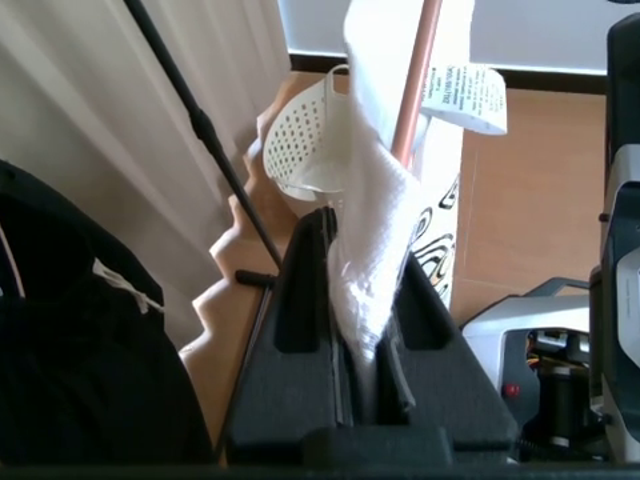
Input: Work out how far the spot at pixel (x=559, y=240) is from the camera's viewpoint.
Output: 1330 millimetres
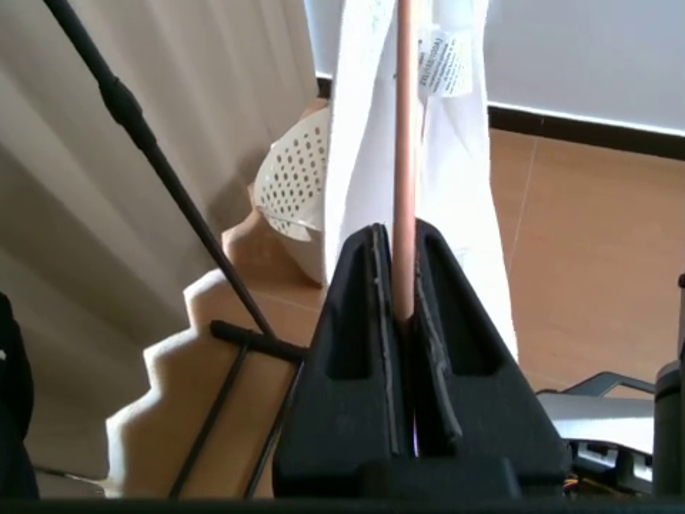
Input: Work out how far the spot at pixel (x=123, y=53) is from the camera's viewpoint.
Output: 831 millimetres
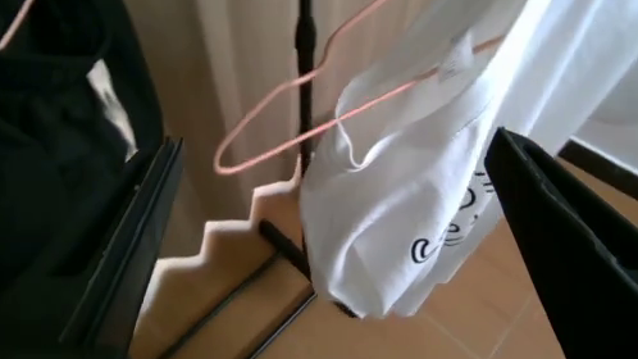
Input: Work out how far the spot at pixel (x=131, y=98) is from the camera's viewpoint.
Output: 467 millimetres
